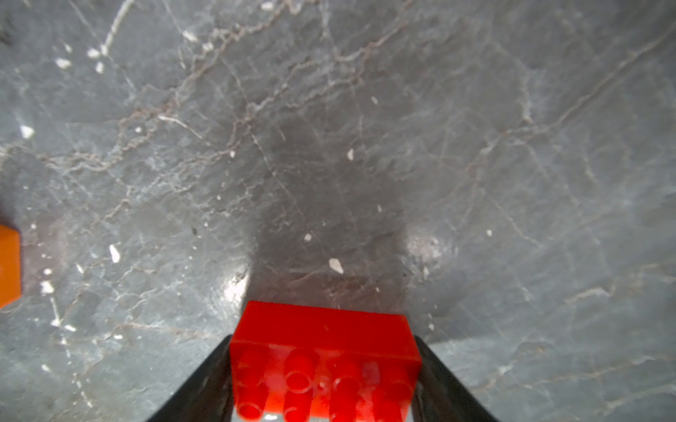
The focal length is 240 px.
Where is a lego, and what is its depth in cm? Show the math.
Location: (329, 364)
Edge pixels: (230, 358), (417, 376)
Size in the image = sqrt((417 - 230)**2 + (376 - 358)**2) = 188 px
Real size ~ 6.2 cm
Distance = focal length * real size / size in the image = 240 * 6.2 / 188 = 7.9 cm
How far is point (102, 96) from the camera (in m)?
0.073
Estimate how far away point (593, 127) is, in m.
0.070
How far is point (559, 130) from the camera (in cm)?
7.1
